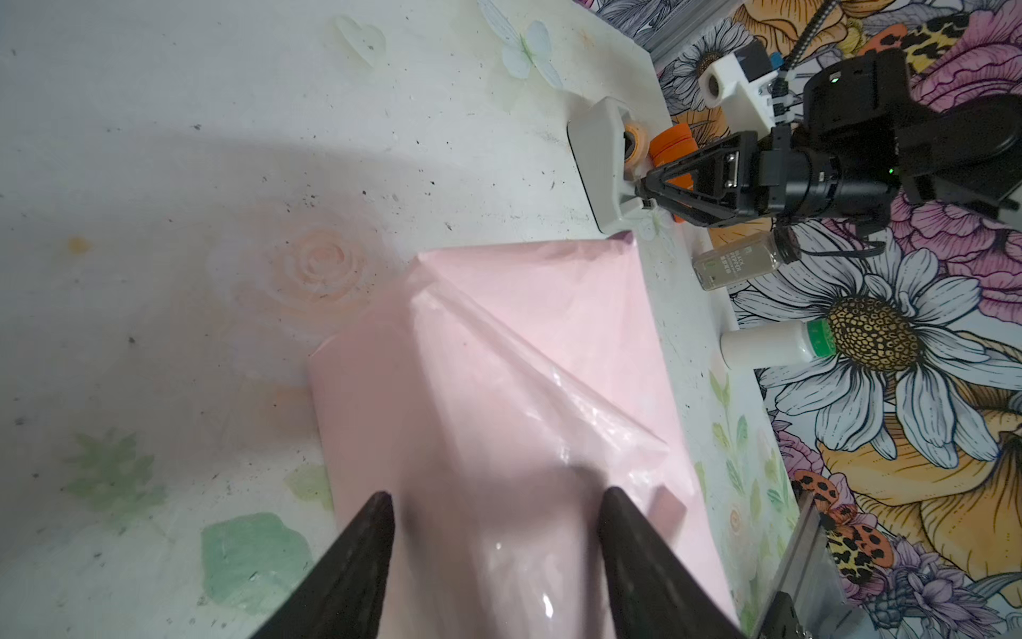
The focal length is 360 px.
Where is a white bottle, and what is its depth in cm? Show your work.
Position in the image: (765, 346)
Edge pixels: (775, 322), (779, 366)
Span in pixels = sqrt((779 - 775)^2 + (366 - 322)^2) = 44 px
Physical span: about 5.1 cm
Depth = focal length * physical span / span in pixels = 360 * 5.1 / 44 = 41.7 cm
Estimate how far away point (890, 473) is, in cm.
49.7
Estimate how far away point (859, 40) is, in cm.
47.1
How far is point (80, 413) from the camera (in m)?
0.129
